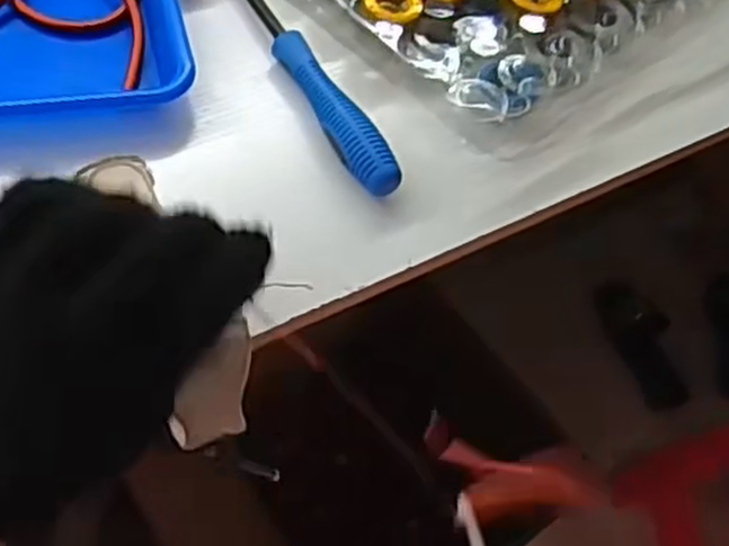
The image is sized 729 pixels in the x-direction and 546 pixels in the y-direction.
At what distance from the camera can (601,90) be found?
23.59 inches

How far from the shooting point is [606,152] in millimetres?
579

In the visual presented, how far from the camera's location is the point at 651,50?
620 mm

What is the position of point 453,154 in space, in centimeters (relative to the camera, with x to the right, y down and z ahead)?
(5.3, -7.4, 54.4)

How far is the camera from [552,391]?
1475mm

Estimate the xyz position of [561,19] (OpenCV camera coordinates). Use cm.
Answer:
(13.2, -17.5, 61.3)

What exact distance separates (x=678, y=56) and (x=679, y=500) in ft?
2.365

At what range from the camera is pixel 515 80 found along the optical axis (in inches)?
22.26

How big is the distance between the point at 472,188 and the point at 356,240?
81 mm

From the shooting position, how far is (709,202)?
1.406 metres

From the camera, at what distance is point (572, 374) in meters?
1.472

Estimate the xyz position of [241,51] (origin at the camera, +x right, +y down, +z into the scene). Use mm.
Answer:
(-88, -153, 579)

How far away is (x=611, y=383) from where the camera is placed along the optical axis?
57.33 inches

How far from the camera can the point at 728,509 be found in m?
1.083
